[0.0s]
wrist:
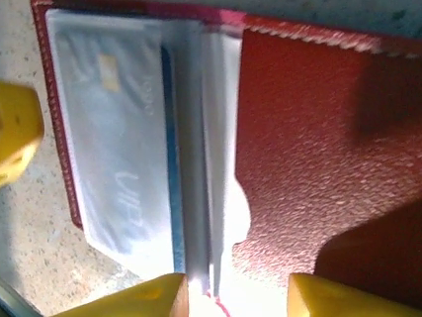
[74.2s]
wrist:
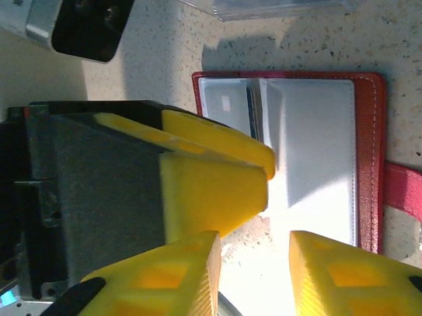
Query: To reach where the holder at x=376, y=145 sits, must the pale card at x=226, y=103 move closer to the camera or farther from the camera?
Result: closer
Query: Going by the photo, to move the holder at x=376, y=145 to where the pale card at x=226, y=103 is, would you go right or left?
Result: left
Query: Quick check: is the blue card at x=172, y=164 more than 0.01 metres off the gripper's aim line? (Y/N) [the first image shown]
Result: Y
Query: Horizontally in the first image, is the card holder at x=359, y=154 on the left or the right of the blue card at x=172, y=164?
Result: right
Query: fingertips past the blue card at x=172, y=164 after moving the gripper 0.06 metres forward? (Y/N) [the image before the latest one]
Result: Y
